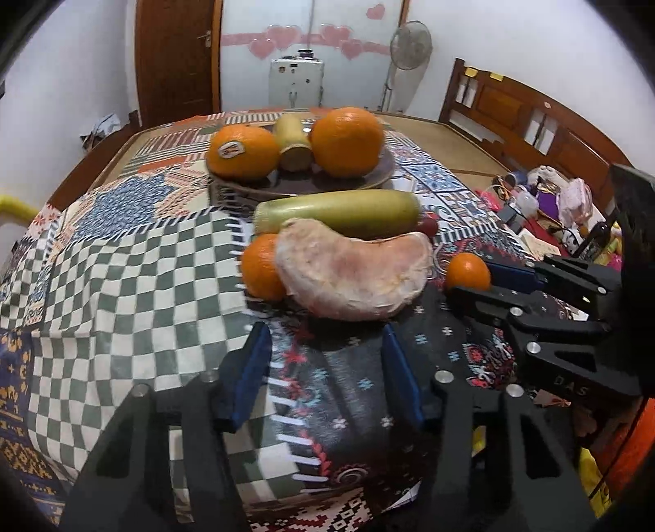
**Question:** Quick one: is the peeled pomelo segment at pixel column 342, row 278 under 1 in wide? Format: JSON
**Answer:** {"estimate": false}

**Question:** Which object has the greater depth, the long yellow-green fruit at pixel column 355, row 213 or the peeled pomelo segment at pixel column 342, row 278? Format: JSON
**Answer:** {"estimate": "long yellow-green fruit"}

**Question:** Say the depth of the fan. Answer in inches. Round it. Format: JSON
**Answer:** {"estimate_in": 48}

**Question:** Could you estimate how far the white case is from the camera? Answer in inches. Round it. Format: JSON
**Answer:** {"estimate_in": 52}

